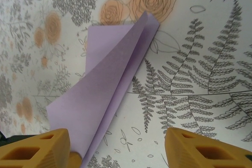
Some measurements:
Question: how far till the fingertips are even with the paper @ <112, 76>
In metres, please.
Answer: 0.048 meters.

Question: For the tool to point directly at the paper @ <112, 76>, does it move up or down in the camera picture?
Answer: Up.

